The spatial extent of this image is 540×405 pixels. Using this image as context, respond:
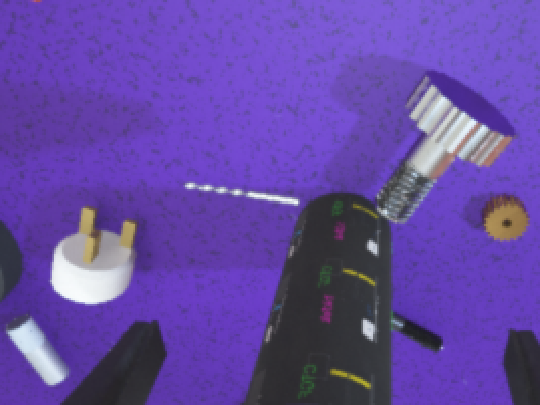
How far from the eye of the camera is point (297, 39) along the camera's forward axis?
0.742ft

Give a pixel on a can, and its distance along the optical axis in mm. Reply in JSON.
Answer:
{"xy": [323, 363], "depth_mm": 171}

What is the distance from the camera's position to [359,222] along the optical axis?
0.240 metres

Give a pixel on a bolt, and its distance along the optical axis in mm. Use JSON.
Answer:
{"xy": [448, 127], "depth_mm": 186}

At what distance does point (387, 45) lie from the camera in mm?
218

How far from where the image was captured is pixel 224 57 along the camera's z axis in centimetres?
23.9

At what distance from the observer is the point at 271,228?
11.35 inches

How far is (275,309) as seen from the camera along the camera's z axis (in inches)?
8.29

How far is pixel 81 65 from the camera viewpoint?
0.847 feet

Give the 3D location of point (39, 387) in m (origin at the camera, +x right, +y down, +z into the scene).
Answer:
(-0.155, 0.129, 0.406)

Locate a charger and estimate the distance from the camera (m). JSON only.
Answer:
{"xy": [95, 262], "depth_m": 0.288}

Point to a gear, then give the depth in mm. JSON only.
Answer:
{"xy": [504, 216], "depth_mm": 241}

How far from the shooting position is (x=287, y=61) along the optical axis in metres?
0.233
